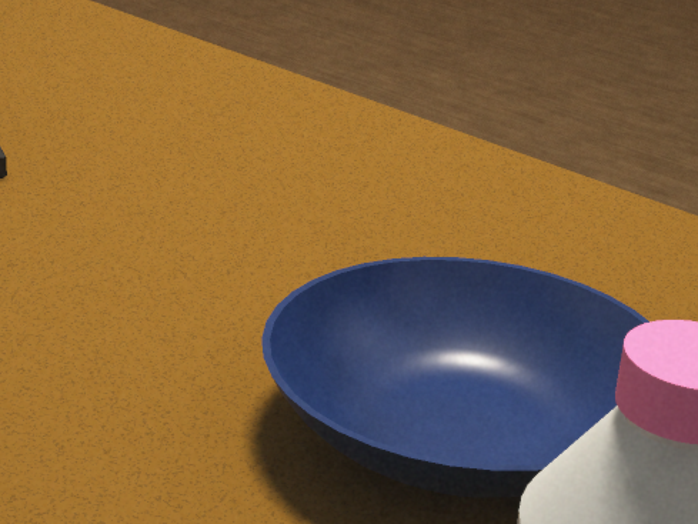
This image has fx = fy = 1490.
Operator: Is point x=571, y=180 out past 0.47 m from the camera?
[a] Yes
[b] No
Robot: a
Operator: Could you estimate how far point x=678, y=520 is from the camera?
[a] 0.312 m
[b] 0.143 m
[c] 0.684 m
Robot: a
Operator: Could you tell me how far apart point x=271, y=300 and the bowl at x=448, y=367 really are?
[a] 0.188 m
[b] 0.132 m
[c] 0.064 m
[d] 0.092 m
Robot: d
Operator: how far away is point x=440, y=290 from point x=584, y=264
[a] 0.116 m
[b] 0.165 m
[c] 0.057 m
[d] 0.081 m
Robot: a
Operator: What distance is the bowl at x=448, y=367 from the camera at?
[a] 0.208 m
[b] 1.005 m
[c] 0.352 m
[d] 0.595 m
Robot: d
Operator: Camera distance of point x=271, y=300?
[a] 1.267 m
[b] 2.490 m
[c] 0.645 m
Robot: c
